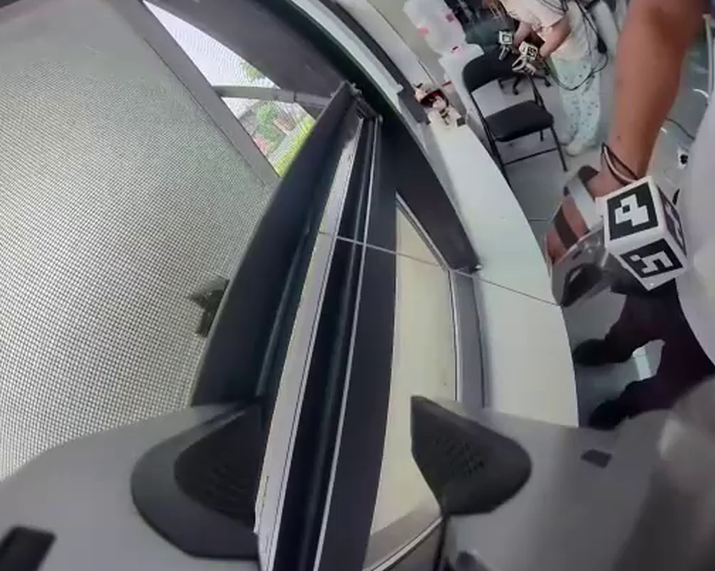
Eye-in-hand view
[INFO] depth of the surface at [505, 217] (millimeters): 873
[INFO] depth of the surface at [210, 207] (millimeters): 381
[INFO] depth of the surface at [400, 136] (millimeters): 459
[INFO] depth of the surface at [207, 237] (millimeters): 369
